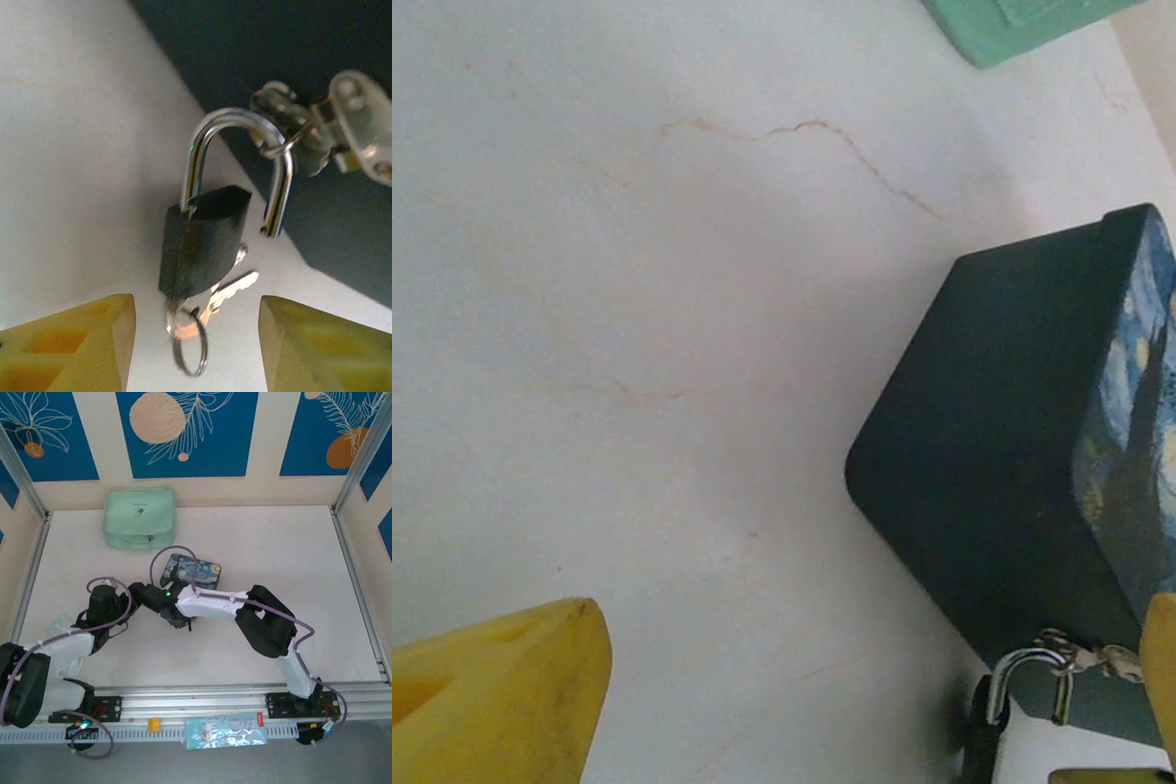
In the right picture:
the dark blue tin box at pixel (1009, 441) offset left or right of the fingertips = 3.5 cm right
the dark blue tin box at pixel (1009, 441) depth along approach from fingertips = 7.3 cm
